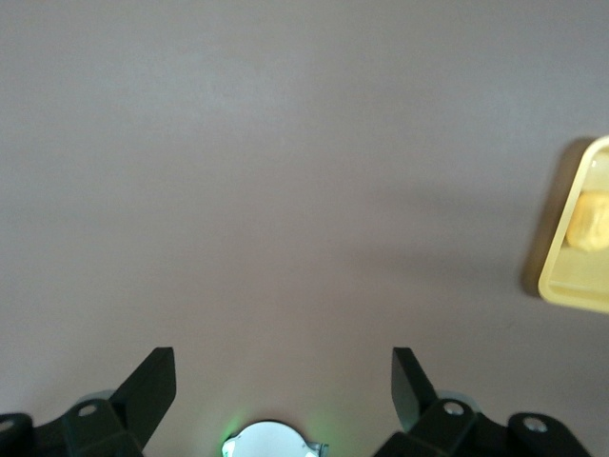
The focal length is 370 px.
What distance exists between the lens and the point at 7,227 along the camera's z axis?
25.45 inches

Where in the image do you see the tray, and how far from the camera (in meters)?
(575, 249), 0.581 meters

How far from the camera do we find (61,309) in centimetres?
67.9

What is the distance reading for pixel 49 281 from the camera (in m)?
0.667

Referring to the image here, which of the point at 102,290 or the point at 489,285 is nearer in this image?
the point at 489,285

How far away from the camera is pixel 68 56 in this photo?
1.859 ft

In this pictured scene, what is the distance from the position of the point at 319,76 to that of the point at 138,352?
0.584m

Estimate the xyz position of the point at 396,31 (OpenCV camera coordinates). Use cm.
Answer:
(12.8, -28.8, 52.5)

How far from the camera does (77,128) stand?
23.36 inches

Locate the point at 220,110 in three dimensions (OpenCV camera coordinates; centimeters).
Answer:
(-13.5, -18.8, 57.0)

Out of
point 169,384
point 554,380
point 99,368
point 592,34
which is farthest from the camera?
point 99,368

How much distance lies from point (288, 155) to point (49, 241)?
45.3 centimetres

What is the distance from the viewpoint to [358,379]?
2.177 ft

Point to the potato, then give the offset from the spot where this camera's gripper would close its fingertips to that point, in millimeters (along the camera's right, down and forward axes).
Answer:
(592,220), offset (426, -80, 369)

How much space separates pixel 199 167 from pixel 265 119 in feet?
0.431

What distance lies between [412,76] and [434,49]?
0.154 ft

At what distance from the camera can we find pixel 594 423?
644 mm

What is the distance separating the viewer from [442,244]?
59.3 cm

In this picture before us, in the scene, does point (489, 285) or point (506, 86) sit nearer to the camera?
point (506, 86)
